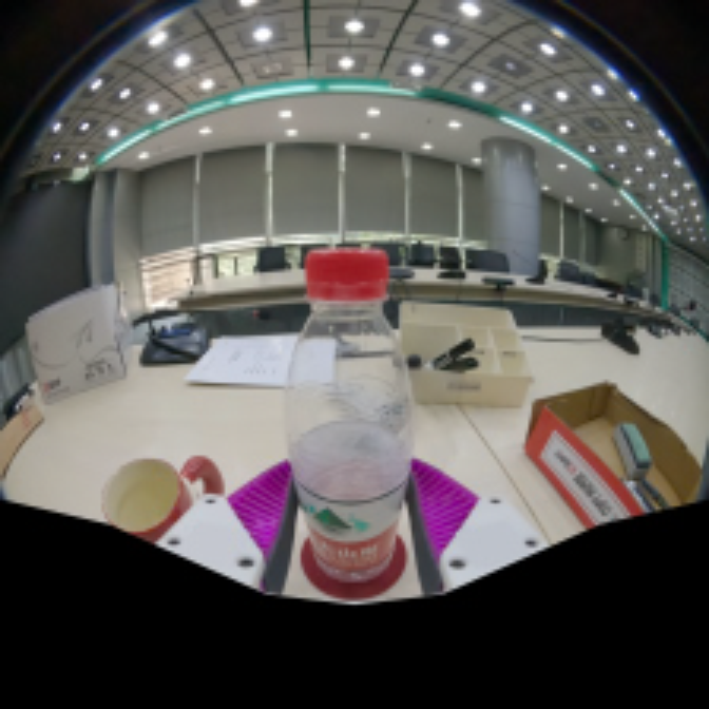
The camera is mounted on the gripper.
> Estimate the camera's range to the light wooden table near 191,419. (in inches)
14.3 in.
> So how far away from us is the small cup in this picture in inches?
5.1 in.
> What distance separates the surface at 219,425 from the surface at 131,381 in inches?
12.9 in.
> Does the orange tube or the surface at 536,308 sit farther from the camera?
Not in frame.
